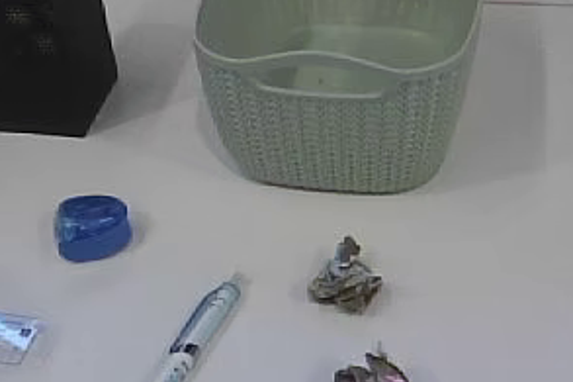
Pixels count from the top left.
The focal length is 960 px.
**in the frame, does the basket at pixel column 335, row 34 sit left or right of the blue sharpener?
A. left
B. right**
B. right

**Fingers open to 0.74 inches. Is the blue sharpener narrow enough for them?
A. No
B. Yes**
A. No

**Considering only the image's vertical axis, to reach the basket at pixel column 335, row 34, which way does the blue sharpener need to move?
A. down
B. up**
B. up

